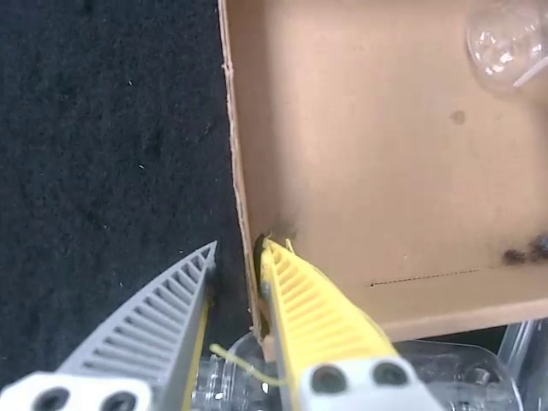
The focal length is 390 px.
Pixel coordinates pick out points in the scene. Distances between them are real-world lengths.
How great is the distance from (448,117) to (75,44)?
164 mm

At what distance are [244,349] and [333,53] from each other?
5.13 inches

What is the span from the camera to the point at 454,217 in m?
0.169

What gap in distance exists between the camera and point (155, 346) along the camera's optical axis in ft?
0.282

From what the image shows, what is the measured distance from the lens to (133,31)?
6.60 inches

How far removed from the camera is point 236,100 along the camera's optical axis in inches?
6.63

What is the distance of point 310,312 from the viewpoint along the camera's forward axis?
0.307ft

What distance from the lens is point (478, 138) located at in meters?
0.174

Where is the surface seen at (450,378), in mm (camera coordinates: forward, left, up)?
(153, -73, -70)

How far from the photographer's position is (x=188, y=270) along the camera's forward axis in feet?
0.388

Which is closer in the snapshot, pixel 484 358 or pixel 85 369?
pixel 85 369

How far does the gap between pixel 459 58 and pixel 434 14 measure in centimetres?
2.3

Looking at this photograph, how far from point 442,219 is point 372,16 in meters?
0.095

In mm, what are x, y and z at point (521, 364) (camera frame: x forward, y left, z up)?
(159, -105, -67)

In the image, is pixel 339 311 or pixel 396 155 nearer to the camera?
pixel 339 311

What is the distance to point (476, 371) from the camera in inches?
6.06

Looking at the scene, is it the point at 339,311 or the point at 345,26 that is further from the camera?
the point at 345,26

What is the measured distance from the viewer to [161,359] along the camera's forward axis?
0.082 meters

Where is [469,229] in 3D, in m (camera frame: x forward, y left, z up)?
(0.169, -0.089, -0.013)

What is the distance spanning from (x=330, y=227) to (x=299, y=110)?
5.2cm

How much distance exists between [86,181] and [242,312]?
0.082 metres
